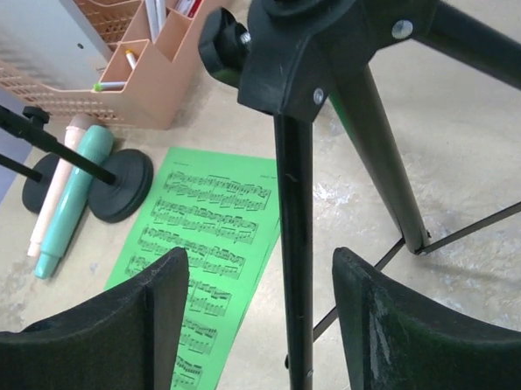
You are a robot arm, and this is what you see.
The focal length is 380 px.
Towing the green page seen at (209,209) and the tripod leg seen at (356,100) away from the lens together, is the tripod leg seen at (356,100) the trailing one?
yes

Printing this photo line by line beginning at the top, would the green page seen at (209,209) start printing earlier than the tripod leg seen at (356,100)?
no

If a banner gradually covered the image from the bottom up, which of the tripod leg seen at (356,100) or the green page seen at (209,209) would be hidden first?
the green page

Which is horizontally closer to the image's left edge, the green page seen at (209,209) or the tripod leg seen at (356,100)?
the green page

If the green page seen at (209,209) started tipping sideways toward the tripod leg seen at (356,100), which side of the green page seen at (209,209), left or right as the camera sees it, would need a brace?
right

